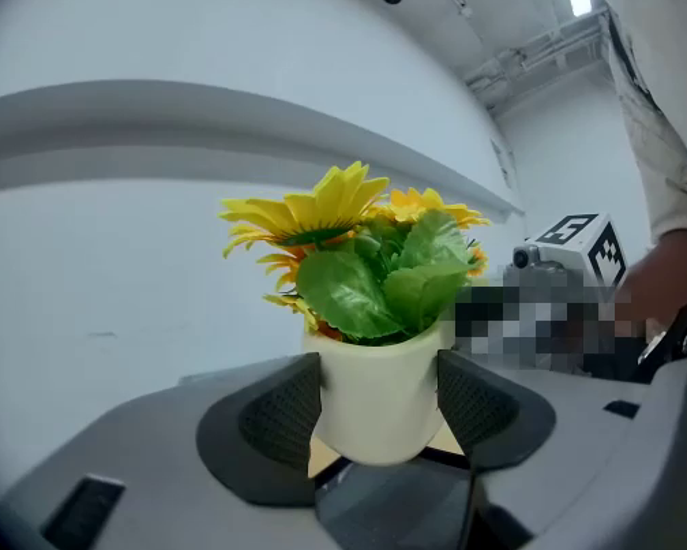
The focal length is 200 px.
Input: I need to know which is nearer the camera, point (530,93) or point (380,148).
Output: Point (380,148).
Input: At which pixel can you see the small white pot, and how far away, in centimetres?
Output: (378,392), 9.7cm
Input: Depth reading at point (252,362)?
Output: 48.8cm.
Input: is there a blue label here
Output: No.
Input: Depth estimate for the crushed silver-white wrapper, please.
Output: I don't see any crushed silver-white wrapper in this image.
